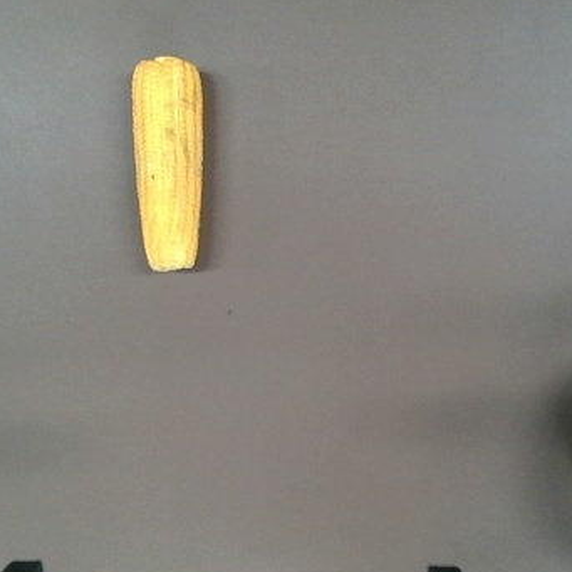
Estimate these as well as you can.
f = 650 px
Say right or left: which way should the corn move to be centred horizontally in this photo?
Right.

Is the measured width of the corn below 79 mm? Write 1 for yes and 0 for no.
1

